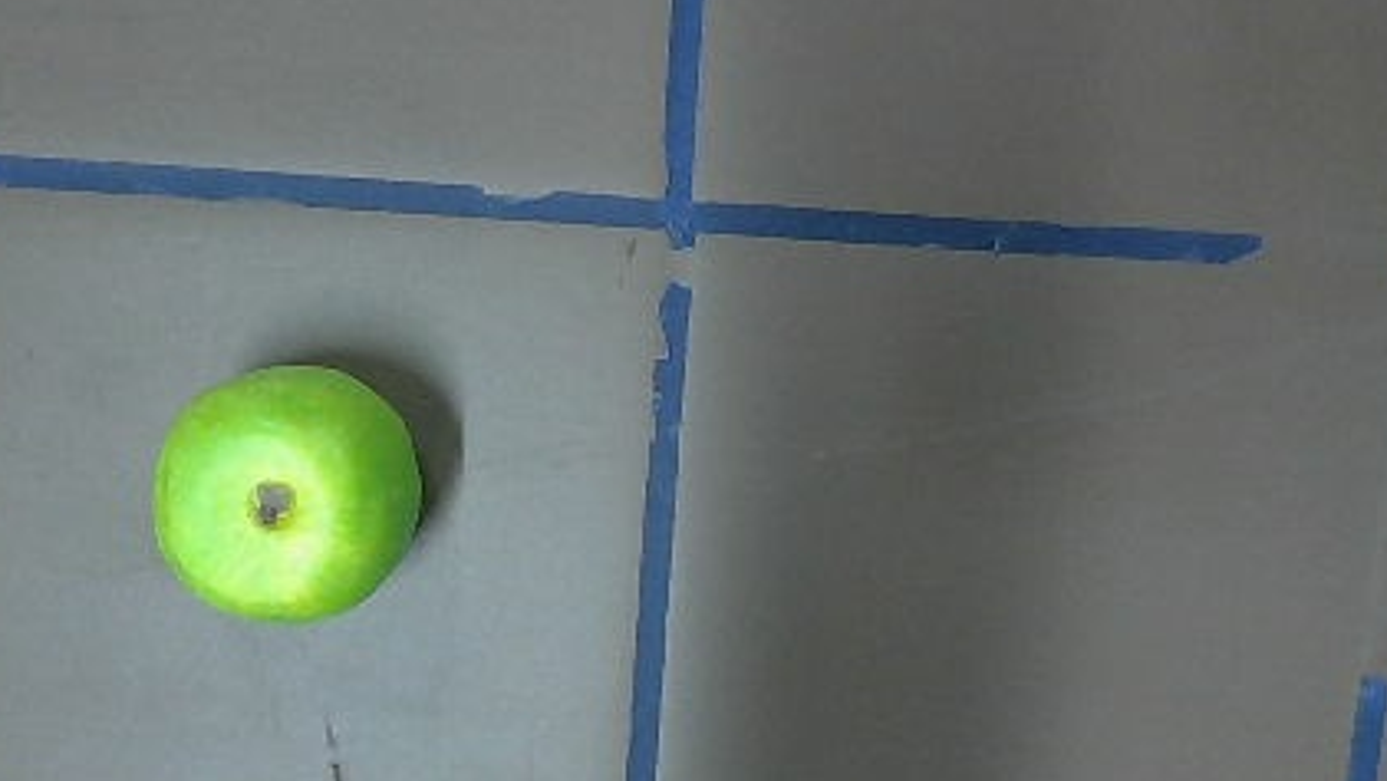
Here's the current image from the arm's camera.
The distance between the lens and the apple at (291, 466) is 43.1 centimeters.
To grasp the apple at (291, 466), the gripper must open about 7.5 centimeters.
